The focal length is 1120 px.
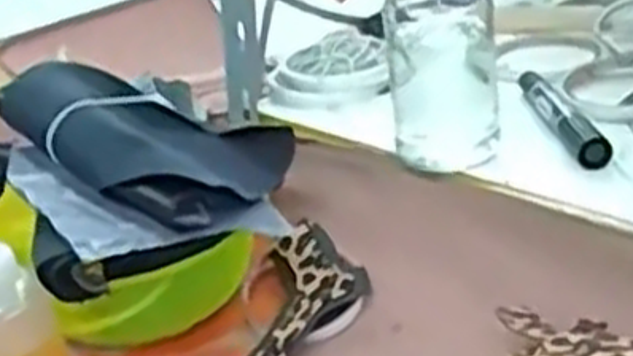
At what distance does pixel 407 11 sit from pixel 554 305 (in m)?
0.193

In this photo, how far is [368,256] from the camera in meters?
0.719

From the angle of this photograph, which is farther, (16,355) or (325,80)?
(325,80)

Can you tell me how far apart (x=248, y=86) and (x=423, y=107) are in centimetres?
16.4

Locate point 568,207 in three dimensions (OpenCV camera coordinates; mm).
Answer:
(140, 16, 635)

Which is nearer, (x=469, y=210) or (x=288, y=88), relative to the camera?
(x=469, y=210)

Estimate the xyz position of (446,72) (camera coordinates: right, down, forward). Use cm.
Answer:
(7.8, -6.4, 68.5)

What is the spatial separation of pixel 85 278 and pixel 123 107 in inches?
6.36

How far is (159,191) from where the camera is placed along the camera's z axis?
2.043 ft

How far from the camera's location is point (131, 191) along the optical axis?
642 millimetres

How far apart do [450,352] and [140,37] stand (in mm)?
591

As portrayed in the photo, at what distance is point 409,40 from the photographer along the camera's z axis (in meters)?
0.687

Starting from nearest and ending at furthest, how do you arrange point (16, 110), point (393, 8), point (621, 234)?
1. point (621, 234)
2. point (393, 8)
3. point (16, 110)

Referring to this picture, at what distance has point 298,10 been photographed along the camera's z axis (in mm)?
1151

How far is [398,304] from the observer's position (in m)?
0.689

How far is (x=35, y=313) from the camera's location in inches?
24.02

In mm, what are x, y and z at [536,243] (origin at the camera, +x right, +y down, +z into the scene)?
(124, 37, 644)

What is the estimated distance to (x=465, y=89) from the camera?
2.250 ft

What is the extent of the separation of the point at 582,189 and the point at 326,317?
0.554 feet

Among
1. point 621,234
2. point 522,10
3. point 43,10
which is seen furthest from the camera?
point 43,10

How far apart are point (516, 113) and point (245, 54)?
0.195 metres

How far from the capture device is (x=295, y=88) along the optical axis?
0.816 metres

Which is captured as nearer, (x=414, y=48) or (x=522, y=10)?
(x=414, y=48)
